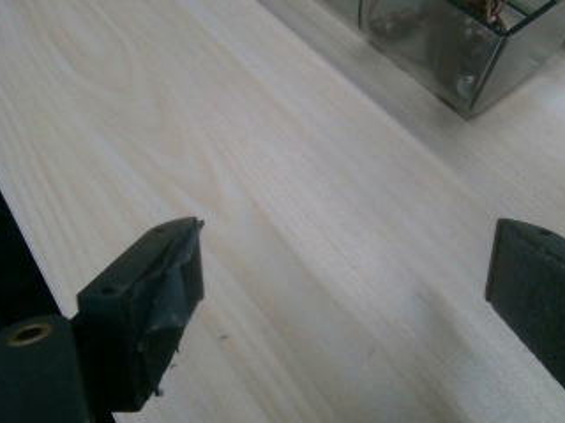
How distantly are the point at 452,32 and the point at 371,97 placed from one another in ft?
0.143

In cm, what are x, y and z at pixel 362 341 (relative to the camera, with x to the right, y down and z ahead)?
(2.5, 4.1, 11.9)

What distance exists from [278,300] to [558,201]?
106 mm

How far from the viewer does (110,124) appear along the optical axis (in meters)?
0.167

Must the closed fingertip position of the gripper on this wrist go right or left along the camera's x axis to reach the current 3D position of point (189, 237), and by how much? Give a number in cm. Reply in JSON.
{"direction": "left", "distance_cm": 3.7}

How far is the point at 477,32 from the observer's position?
113mm

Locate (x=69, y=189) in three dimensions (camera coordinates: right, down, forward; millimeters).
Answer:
(-82, -9, 154)

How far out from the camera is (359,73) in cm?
16.7

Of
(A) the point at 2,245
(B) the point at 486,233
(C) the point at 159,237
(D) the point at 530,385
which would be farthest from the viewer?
(A) the point at 2,245

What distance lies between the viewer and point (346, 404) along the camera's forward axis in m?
0.112

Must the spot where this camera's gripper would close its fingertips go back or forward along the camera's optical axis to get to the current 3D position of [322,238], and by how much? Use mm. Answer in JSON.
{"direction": "forward", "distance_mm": 23}

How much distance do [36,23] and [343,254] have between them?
195 millimetres

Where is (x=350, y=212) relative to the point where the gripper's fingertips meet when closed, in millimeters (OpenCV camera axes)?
(8, -6, 26)

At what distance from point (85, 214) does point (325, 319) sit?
0.320 feet

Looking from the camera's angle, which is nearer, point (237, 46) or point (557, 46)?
point (557, 46)

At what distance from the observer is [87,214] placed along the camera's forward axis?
0.149m

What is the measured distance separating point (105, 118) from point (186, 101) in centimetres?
3.5

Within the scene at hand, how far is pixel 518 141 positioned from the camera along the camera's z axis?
14.3cm

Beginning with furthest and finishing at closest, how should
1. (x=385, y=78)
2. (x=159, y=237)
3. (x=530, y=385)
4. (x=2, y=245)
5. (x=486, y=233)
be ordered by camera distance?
1. (x=2, y=245)
2. (x=385, y=78)
3. (x=486, y=233)
4. (x=530, y=385)
5. (x=159, y=237)

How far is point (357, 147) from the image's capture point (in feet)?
0.491

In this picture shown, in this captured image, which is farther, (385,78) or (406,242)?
(385,78)

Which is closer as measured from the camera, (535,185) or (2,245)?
(535,185)

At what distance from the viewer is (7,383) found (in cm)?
5.3

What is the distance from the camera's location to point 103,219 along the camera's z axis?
147 millimetres

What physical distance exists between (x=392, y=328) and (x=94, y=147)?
136 mm

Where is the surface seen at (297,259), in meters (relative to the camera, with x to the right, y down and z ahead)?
(0.005, 0.017, 0.132)

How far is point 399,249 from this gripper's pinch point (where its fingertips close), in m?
0.031
